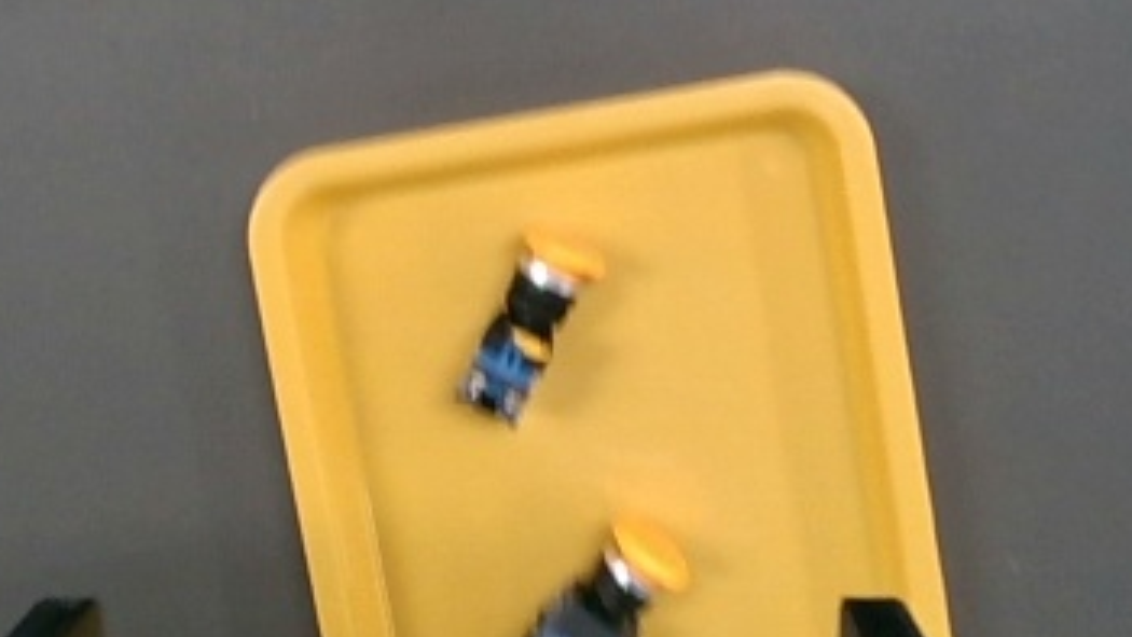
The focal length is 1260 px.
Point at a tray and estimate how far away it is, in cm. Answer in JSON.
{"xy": [726, 399], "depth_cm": 55.2}
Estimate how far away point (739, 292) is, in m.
0.548
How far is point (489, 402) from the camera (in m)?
0.541
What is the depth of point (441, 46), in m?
0.550
